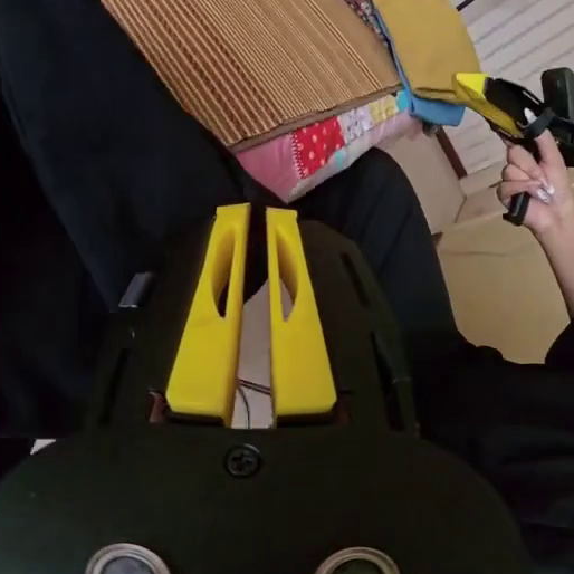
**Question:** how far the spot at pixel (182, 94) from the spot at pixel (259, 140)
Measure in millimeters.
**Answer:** ~112mm

